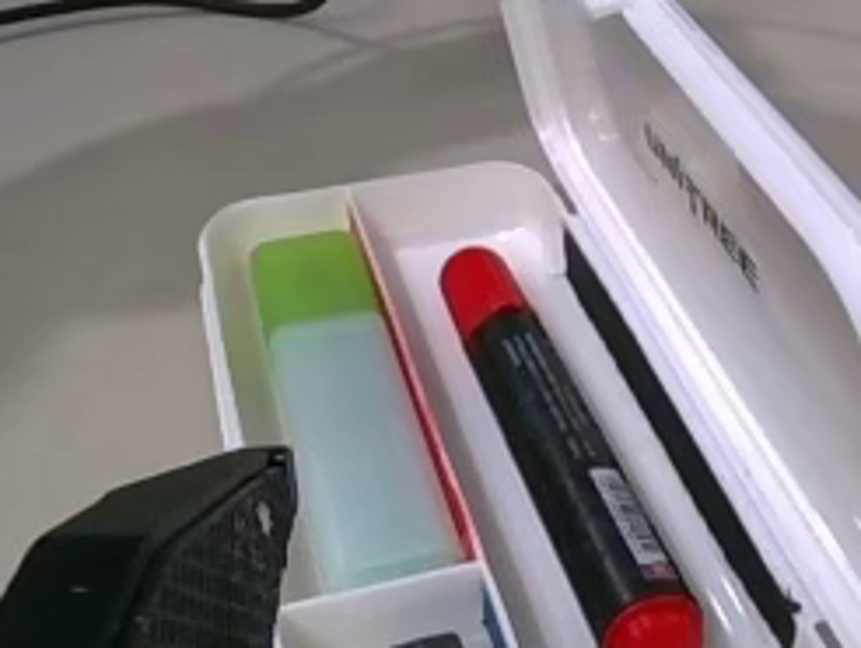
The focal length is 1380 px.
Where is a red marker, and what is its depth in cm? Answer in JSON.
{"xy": [638, 604], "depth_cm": 23.0}
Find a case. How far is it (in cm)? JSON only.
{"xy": [747, 327], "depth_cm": 24.8}
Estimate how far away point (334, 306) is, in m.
0.30
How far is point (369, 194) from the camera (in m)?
0.34
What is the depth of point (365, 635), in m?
0.24
